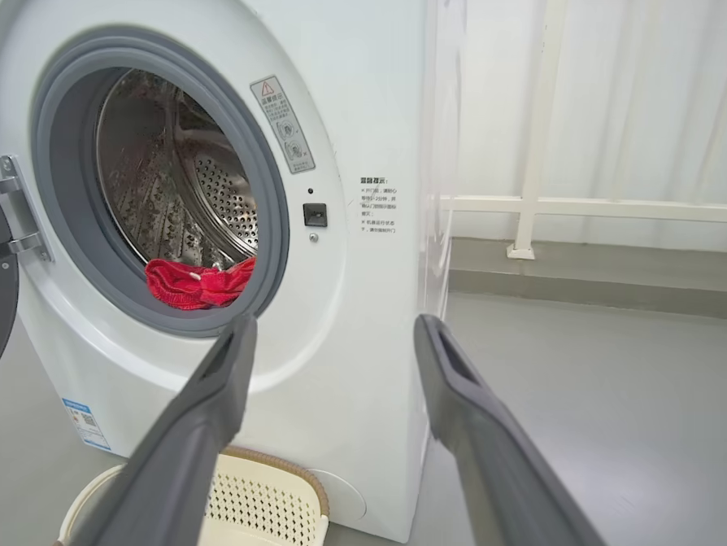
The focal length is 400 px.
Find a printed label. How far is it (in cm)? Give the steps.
Position in the image: (267, 88)
Endpoints: (263, 80), (305, 170)
Size in pixels = √((305 − 263)² + (170 − 80)²) = 99 px
True size ≈ 8.1 cm
Distance = focal length × true size ÷ size in pixels = 400 × 8.1 ÷ 99 = 32.7 cm
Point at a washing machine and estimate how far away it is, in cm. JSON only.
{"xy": [129, 177], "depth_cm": 65.6}
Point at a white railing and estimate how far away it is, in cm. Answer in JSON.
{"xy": [689, 210], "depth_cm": 89.7}
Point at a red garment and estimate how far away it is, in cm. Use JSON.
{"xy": [190, 287], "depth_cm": 53.4}
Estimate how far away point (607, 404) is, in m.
0.694
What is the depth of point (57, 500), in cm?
62.1
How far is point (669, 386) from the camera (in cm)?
71.4
